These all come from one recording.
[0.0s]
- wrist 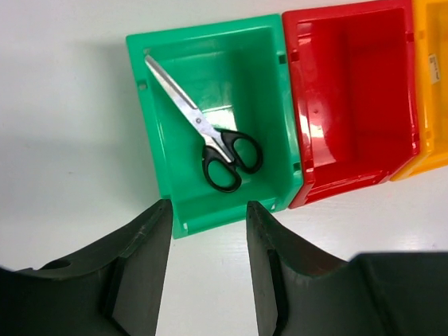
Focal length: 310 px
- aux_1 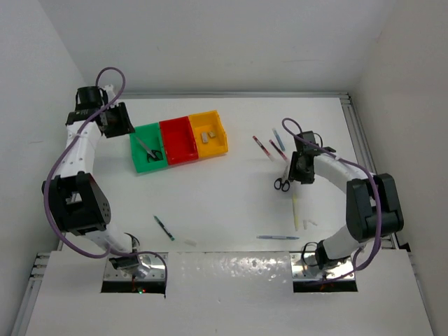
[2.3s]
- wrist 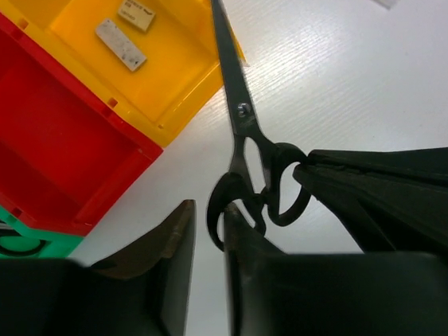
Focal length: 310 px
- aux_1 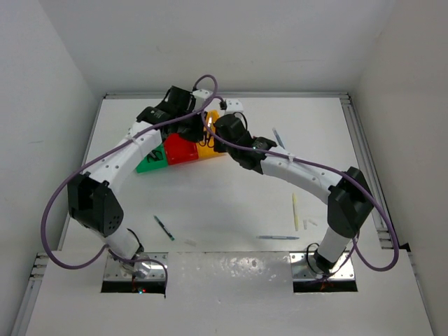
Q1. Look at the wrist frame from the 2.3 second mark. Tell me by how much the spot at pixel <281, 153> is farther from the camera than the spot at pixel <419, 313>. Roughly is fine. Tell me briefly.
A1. It's 10 centimetres deeper.

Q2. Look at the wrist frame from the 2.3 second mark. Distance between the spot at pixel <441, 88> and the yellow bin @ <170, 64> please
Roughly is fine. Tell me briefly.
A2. About 32 centimetres.

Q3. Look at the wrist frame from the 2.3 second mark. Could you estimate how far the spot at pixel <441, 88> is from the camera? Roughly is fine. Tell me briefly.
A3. Roughly 37 centimetres.

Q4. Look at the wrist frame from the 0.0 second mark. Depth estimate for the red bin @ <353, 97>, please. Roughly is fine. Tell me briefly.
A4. 34 centimetres or so.

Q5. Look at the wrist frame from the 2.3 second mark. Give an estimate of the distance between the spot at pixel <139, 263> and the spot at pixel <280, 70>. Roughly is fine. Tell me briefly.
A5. Approximately 31 centimetres.

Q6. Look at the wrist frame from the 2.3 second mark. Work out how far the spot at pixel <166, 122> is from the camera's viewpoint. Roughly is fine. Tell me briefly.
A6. 29 centimetres or so.

